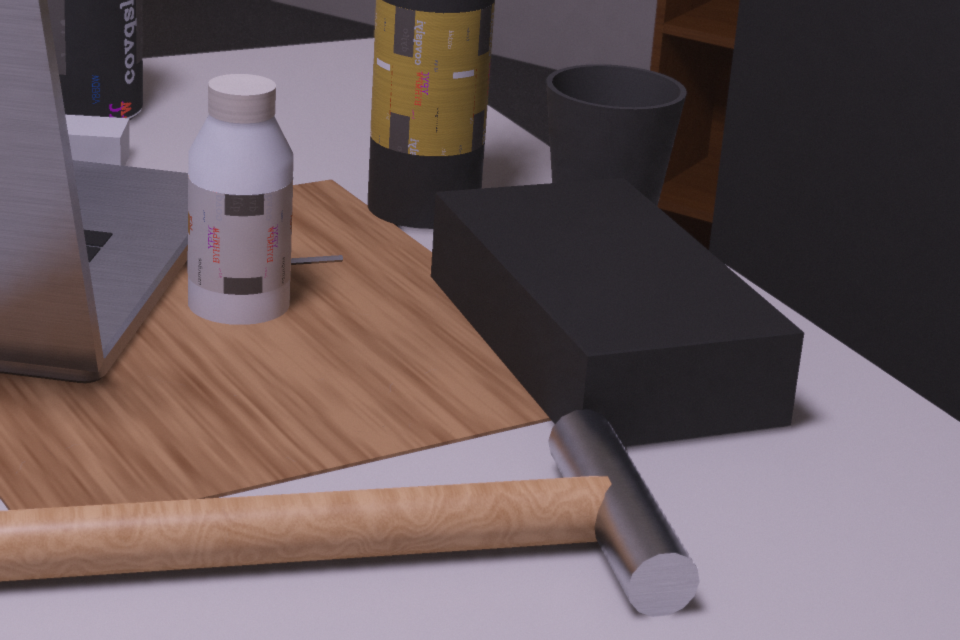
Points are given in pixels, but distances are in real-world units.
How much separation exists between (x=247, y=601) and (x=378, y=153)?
370mm

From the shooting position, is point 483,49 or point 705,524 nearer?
point 705,524

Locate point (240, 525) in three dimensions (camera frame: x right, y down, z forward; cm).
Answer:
(-8.6, 7.4, 71.1)

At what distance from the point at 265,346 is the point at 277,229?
0.176 ft

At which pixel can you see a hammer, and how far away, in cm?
(380, 524), 72.3 cm

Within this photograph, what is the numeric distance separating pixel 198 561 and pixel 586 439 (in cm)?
16.3

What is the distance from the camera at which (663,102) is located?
3.386 feet

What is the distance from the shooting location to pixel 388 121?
101.1 centimetres

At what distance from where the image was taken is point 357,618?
2.297ft

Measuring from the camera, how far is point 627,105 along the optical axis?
104.6cm

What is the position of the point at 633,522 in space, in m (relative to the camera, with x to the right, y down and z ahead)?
(0.056, 0.074, 0.723)

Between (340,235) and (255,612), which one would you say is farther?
(340,235)

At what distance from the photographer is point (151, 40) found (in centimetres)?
420.3

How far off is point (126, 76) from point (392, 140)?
20.2 cm

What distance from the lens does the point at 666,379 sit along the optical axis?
0.817 metres

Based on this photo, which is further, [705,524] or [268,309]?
[268,309]

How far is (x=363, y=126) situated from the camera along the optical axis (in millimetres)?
1169

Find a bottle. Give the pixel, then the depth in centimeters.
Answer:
[240, 206], 88.3 centimeters

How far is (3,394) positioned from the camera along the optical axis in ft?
2.728
